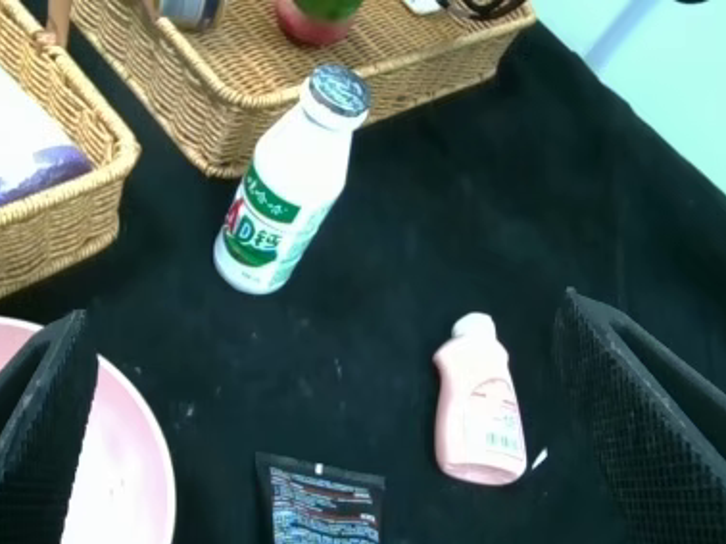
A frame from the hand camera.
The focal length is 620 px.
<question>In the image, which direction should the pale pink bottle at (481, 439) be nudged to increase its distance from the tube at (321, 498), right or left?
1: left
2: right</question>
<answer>2: right</answer>
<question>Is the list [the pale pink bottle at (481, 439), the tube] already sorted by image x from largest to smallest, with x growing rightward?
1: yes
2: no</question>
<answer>1: yes</answer>
